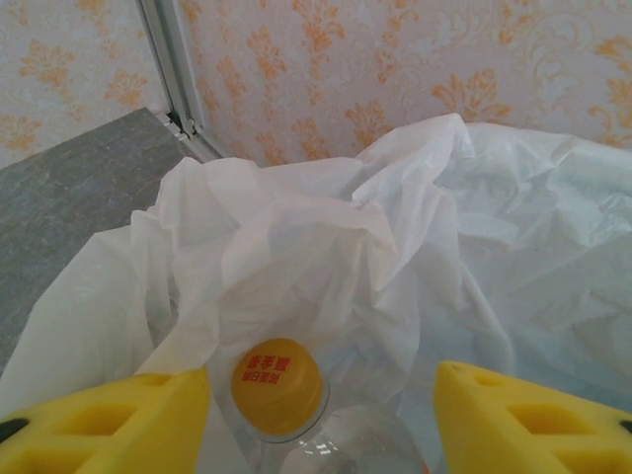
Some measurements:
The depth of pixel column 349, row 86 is 30.8 cm.
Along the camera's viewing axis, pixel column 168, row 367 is 7.8 cm out.
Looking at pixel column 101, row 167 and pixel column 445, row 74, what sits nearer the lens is pixel column 445, row 74.
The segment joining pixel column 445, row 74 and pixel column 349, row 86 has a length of 9.2 cm.
